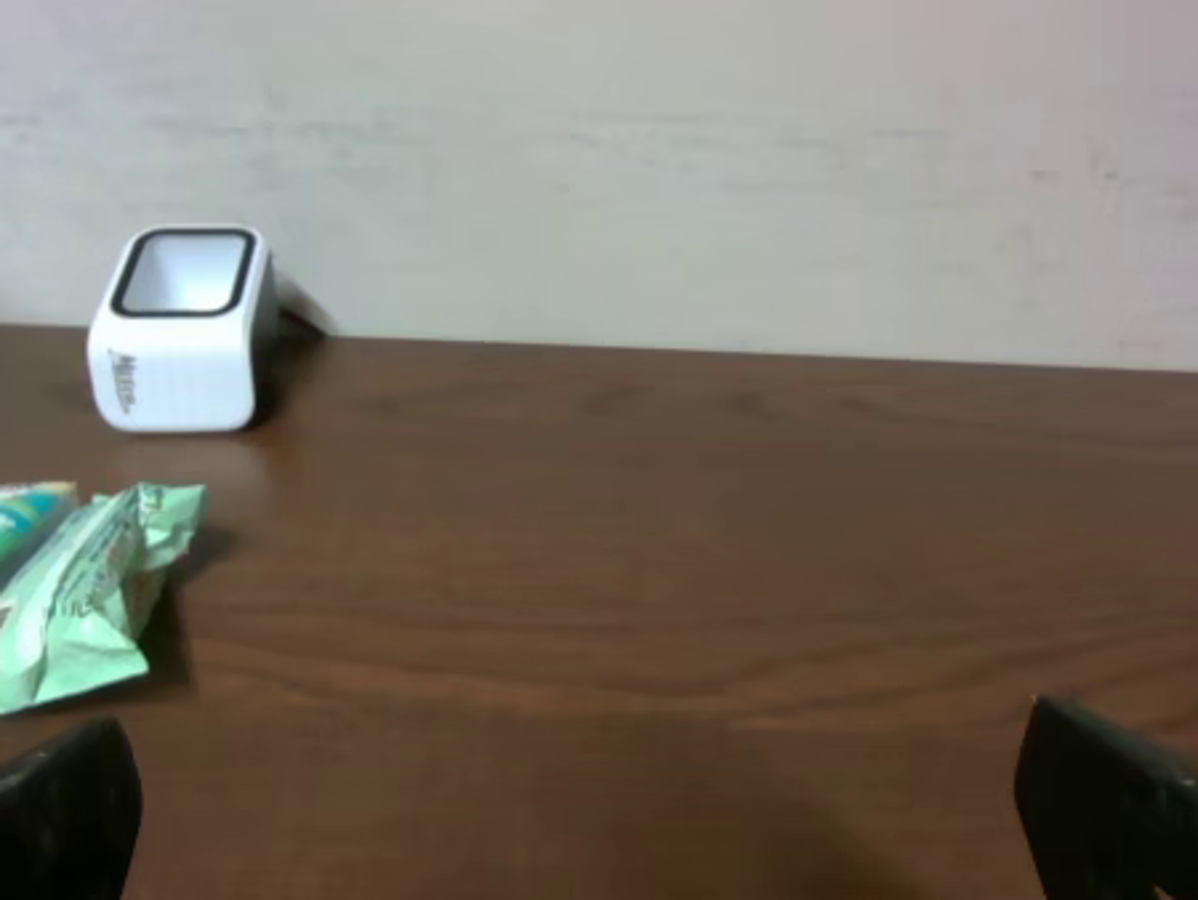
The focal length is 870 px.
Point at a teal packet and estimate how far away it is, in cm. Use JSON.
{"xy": [51, 643], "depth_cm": 29.8}
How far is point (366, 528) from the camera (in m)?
0.417
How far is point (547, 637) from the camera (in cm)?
35.4
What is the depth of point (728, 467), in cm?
47.4
